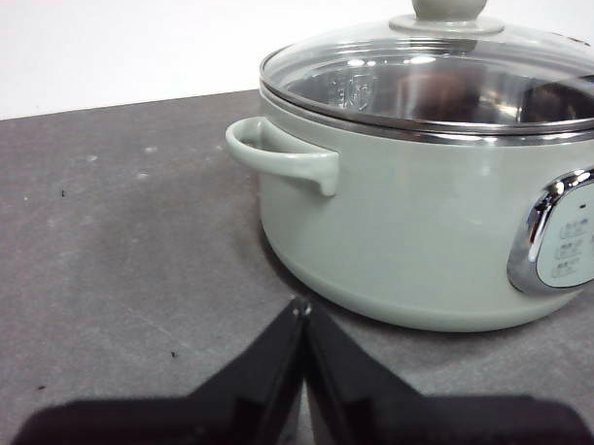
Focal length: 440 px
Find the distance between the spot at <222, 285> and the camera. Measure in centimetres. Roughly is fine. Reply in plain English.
The spot at <222, 285> is at a depth of 32 cm.

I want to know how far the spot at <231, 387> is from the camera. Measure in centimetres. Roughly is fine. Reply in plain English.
From where the picture was taken, the spot at <231, 387> is about 8 cm away.

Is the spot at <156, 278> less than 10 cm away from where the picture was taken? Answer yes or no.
no

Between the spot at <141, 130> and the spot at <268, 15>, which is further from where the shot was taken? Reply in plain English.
Of the spot at <268, 15> and the spot at <141, 130>, the one sitting further away is the spot at <268, 15>.

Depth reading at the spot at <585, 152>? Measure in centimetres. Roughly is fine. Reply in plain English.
The spot at <585, 152> sits 20 cm from the camera.

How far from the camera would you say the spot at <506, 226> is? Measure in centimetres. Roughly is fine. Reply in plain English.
The estimated depth of the spot at <506, 226> from the camera is 21 cm.

